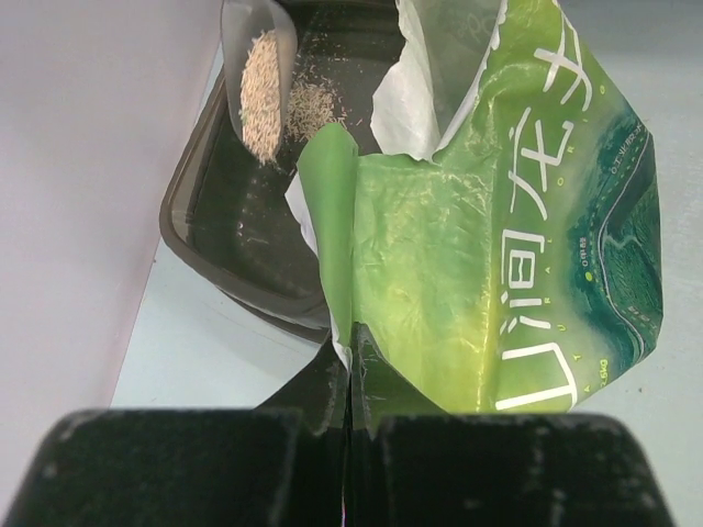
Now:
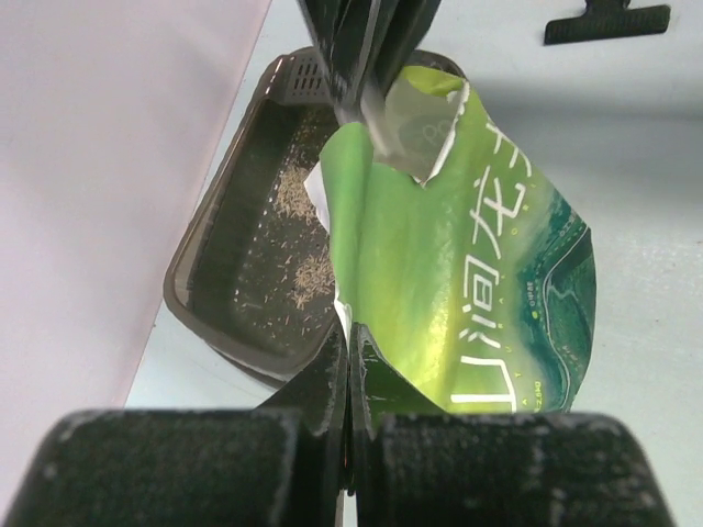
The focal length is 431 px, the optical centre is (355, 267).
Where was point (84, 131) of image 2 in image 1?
[55, 35]
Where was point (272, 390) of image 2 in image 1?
[282, 330]
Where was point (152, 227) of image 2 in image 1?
[145, 153]
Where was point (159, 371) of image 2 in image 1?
[162, 309]
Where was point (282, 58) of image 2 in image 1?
out of view
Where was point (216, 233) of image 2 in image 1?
[216, 159]
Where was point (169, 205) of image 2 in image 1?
[163, 128]
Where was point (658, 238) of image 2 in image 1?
out of view
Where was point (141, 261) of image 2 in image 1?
[135, 191]
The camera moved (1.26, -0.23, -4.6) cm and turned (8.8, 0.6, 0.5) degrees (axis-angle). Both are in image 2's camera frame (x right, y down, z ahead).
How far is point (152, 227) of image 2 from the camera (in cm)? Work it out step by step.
In image 1: (145, 153)
Lens distortion: small
With the camera's turn undone = (145, 153) rotated by (-8.8, -0.6, -0.5) degrees = (145, 223)
Disparity in x = 145 - 152 = -7 px, too small to triangulate
Estimated depth ≈ 58.6 cm
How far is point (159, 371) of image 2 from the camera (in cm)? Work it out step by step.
In image 1: (162, 309)
Lens distortion: small
With the camera's turn undone = (162, 309) rotated by (-8.8, -0.6, -0.5) degrees = (152, 380)
Disparity in y = 380 - 371 = 9 px, too small to triangulate
Estimated depth ≈ 58.0 cm
